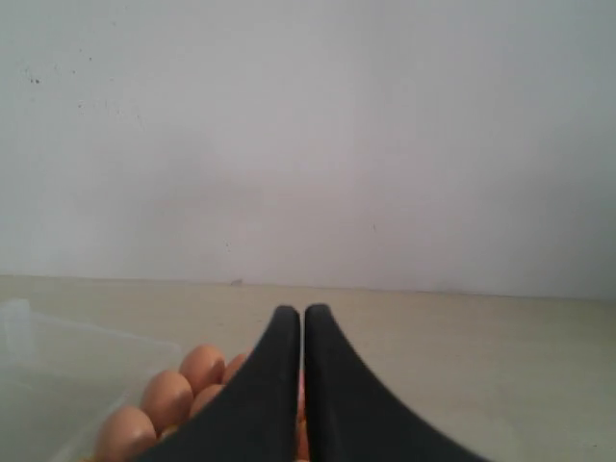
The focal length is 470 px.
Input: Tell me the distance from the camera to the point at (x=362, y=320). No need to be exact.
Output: 64 centimeters
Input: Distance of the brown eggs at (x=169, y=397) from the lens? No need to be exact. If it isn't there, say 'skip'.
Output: 38 centimeters
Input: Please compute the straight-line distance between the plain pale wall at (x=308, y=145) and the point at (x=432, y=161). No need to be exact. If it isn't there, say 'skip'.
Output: 17 centimeters
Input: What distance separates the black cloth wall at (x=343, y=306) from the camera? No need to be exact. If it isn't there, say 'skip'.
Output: skip
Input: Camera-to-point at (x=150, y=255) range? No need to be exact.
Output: 78 centimeters
